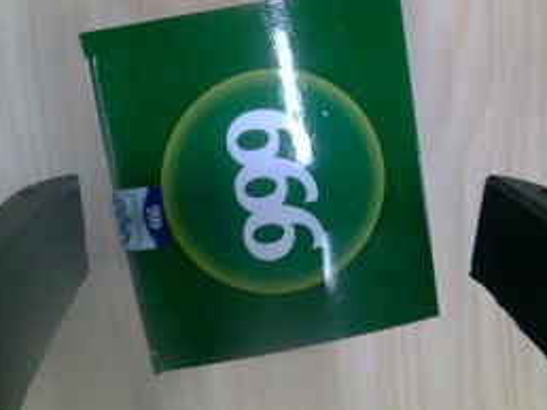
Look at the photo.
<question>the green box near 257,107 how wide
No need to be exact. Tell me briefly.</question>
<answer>It's about 7 centimeters across.</answer>
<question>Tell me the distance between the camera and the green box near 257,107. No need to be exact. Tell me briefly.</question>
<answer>I'd estimate 11 centimeters.</answer>
